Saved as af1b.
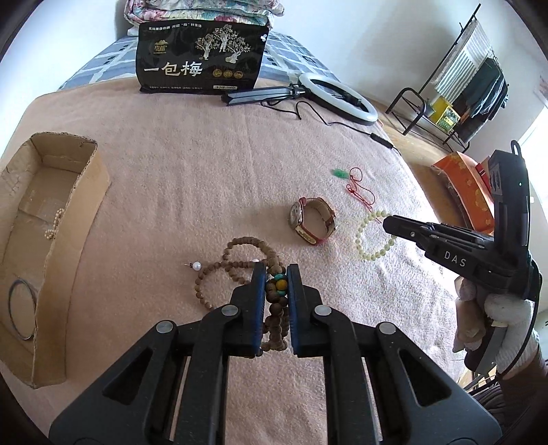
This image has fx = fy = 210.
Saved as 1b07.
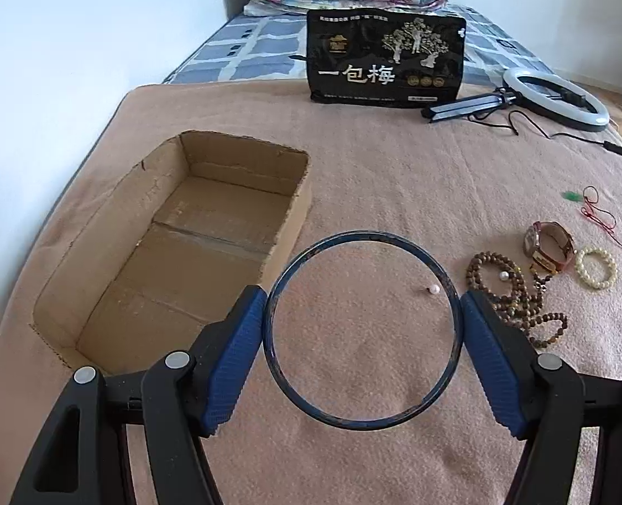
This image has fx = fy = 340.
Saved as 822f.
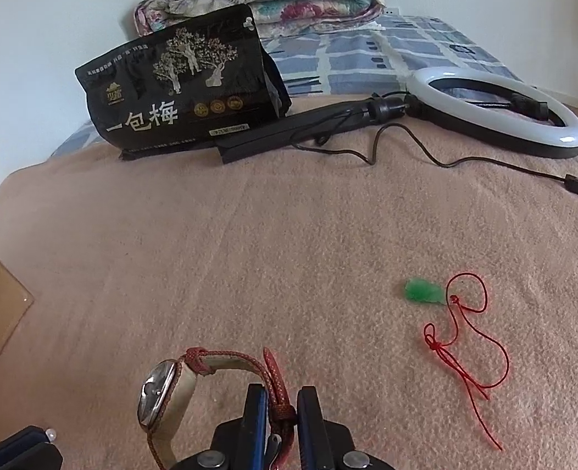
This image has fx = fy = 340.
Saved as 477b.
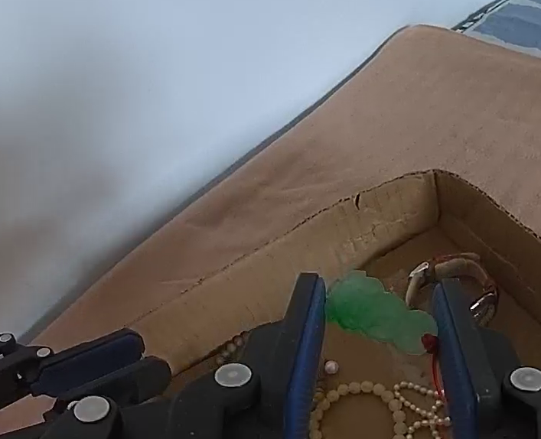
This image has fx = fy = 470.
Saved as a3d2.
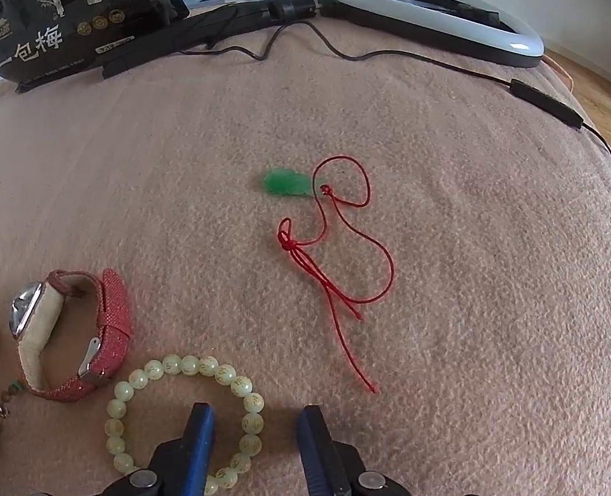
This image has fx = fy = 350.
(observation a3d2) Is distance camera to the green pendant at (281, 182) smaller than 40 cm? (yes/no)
Yes

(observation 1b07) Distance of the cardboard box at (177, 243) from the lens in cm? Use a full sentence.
From the look of it, the cardboard box at (177, 243) is 32.5 cm from the camera.

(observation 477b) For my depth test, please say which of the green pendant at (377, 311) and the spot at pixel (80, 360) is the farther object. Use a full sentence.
As for the green pendant at (377, 311) and the spot at pixel (80, 360), the farther away is the spot at pixel (80, 360).

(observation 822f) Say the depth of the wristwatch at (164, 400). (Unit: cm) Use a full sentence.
The wristwatch at (164, 400) appears at a camera distance of 10.8 cm.

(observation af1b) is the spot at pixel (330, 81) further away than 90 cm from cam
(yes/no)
No

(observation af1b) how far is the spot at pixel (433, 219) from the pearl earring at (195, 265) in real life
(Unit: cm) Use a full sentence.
The pearl earring at (195, 265) and the spot at pixel (433, 219) sit about 47.8 cm from each other.

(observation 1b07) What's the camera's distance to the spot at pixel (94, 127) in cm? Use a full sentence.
The distance between the lens and the spot at pixel (94, 127) is 45.4 cm.

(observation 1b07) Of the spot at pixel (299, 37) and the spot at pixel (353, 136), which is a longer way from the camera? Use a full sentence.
When the spot at pixel (299, 37) and the spot at pixel (353, 136) are compared by camera distance, the farther is the spot at pixel (299, 37).

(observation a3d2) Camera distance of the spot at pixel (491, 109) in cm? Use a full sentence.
The camera's distance to the spot at pixel (491, 109) comes out to 21.8 cm.

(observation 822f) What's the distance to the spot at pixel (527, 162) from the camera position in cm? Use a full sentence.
The scene depth at the spot at pixel (527, 162) is 28.4 cm.

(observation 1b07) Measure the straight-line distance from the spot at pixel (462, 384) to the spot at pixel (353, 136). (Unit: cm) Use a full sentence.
A straight line from the spot at pixel (462, 384) to the spot at pixel (353, 136) would be 33.7 cm long.

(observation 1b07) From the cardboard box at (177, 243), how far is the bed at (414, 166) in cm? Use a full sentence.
The real-world distance between the cardboard box at (177, 243) and the bed at (414, 166) is approximately 28.7 cm.

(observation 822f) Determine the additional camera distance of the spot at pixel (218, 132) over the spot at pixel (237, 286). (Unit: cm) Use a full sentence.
The depth gap between the spot at pixel (237, 286) and the farther spot at pixel (218, 132) is 14.3 cm.

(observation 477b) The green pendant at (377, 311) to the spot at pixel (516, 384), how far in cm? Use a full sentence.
As the crow flies, the green pendant at (377, 311) to the spot at pixel (516, 384) is 5.6 cm.

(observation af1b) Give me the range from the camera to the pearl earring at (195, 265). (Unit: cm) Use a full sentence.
From where the picture was taken, the pearl earring at (195, 265) is about 18.8 cm away.

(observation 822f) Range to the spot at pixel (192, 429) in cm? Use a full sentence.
Measured from the camera, the spot at pixel (192, 429) is 15.6 cm away.

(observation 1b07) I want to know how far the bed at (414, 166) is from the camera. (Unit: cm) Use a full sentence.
The bed at (414, 166) has a depth from the camera of 39.4 cm.

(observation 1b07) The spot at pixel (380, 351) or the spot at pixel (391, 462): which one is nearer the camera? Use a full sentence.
Of the spot at pixel (380, 351) and the spot at pixel (391, 462), the shallower in depth is the spot at pixel (391, 462).

